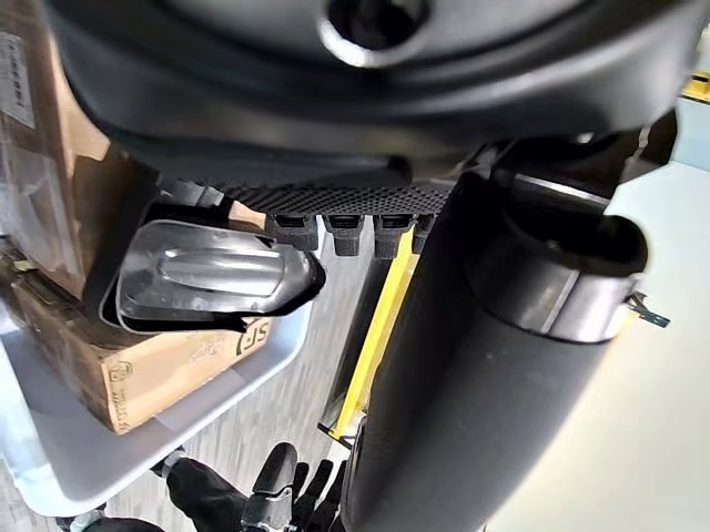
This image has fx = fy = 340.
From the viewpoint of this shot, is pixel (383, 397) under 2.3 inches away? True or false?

False.

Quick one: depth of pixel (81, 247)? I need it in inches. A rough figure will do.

14 inches.

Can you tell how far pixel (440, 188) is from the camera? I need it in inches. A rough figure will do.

4 inches.

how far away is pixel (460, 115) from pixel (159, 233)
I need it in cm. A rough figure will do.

39 centimetres.

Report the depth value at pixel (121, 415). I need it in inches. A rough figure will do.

17 inches.

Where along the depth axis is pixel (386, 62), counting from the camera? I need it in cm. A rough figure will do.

4 centimetres.

